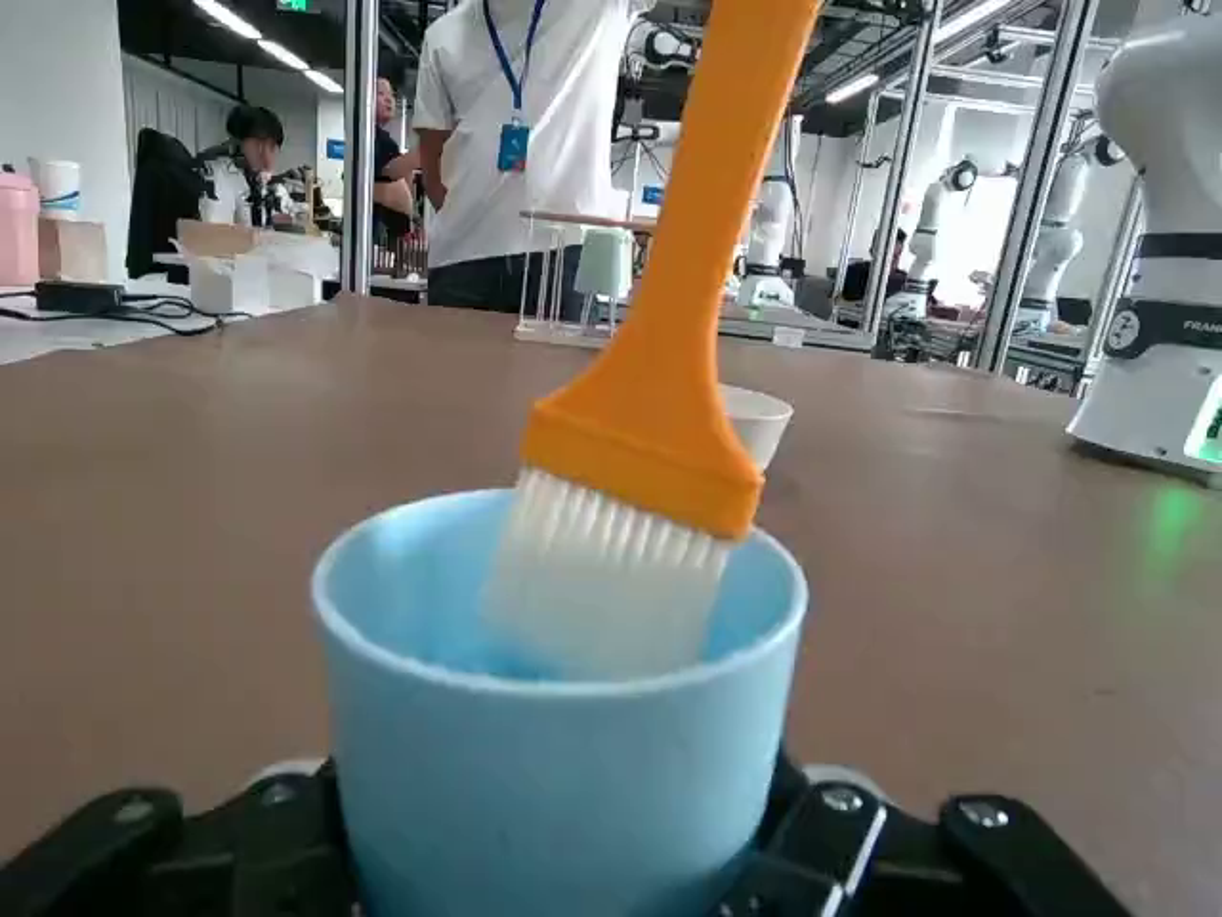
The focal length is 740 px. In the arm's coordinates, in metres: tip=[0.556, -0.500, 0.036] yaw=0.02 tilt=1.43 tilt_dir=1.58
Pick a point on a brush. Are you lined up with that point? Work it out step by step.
Brush: pixel (661, 342)
Going straight down, the gripper lands at: (559, 864)
Gap right in the picture ≈ 0.007 m
Gap up in the picture ≈ -0.027 m (as if seen from straight overhead; perspective puts the point's pixel above the landing spot)
Picture right, in the arm's axes = (cos(yaw), sin(yaw)) = (cos(0.02), sin(0.02)) = (1.000, 0.020)
Picture up, in the arm's axes = (-sin(yaw), cos(yaw)) = (-0.020, 1.000)
Move = gap right · picture right + gap up · picture up = 0.007 · (1.000, 0.020) + (-0.027) · (-0.020, 1.000) = (0.008, -0.027) m
Goal = tip + move = (0.556, -0.500) + (0.008, -0.027) = (0.564, -0.527) m
Distance to move = √(0.008² + (-0.027)²) = 0.028 m
Lined up (within 0.02 m)? 0.028 ≥ 0.02, so no
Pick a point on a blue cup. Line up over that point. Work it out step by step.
Blue cup: pixel (556, 744)
Going straight down, the gripper lands at: (559, 864)
Gap right in the picture ≈ -0.001 m
Gap up in the picture ≈ -0.073 m (as if seen from straight overhead; perspective puts the point's pixel above the landing spot)
Picture right, in the arm's axes = (cos(yaw), sin(yaw)) = (cos(0.02), sin(0.02)) = (1.000, 0.020)
Picture up, in the arm's axes = (-sin(yaw), cos(yaw)) = (-0.020, 1.000)
Move = gap right · picture right + gap up · picture up = -0.001 · (1.000, 0.020) + (-0.073) · (-0.020, 1.000) = (0.000, -0.073) m
Goal = tip + move = (0.556, -0.500) + (0.000, -0.073) = (0.556, -0.573) m
Distance to move = √(0.000² + (-0.073)²) = 0.073 m
Lined up before moving (within 0.02 m)? 0.073 ≥ 0.02, so no
